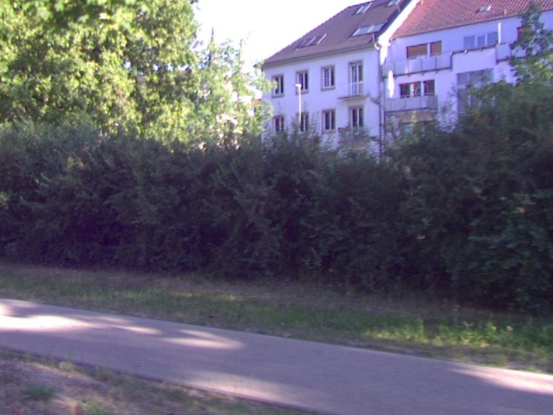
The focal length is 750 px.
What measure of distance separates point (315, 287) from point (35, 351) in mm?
3512

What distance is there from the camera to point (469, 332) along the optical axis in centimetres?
783

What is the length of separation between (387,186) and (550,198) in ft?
7.78

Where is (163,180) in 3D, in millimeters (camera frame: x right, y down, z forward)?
(-1612, -377, 10585)

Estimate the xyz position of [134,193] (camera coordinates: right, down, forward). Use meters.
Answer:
(-2.15, -0.20, 11.12)

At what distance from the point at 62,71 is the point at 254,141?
3803cm

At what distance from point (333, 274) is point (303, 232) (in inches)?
37.7

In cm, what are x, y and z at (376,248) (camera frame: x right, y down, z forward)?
(108, 45, 893)

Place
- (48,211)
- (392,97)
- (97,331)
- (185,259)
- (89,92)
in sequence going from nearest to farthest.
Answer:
1. (97,331)
2. (185,259)
3. (48,211)
4. (89,92)
5. (392,97)

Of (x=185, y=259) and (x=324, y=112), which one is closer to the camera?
(x=185, y=259)

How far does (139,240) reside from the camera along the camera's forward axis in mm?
10167

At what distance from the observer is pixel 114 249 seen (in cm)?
1138

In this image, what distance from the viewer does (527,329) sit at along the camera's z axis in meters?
7.68

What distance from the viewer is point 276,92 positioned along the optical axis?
64.1 meters

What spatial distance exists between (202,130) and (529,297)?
31.5 ft

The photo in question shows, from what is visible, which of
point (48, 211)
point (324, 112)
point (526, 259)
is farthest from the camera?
point (324, 112)

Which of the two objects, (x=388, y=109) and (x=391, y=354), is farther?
(x=388, y=109)

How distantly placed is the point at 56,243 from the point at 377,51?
5032 centimetres

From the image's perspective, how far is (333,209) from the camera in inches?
394

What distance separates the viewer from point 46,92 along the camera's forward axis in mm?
5944

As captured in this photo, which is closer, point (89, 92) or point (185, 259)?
point (185, 259)

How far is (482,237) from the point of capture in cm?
742

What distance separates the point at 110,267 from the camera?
35.3ft
